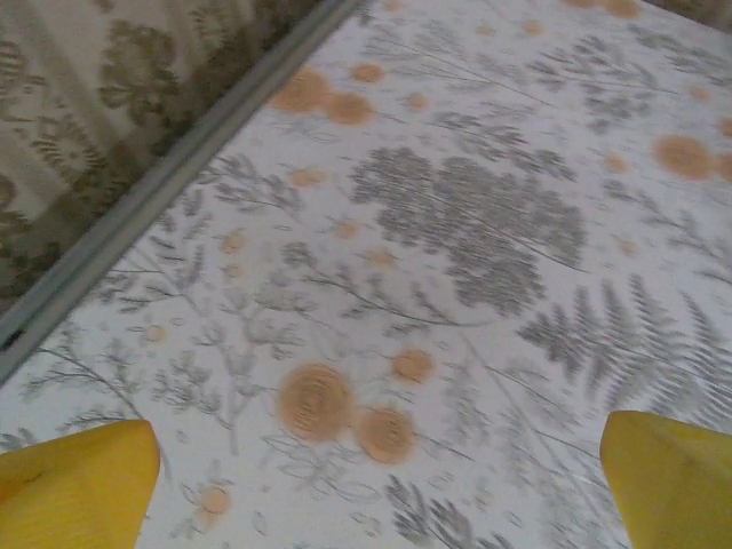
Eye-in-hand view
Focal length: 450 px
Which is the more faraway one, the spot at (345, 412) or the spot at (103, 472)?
The spot at (345, 412)
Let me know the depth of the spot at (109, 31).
Approx. 26.5 centimetres
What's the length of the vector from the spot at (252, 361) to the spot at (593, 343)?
Approx. 19.4 centimetres
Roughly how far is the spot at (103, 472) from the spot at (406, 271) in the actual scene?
Approx. 20.8 centimetres
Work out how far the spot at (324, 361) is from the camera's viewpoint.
Approx. 24.5 centimetres
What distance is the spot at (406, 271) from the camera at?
Approx. 27.0 centimetres
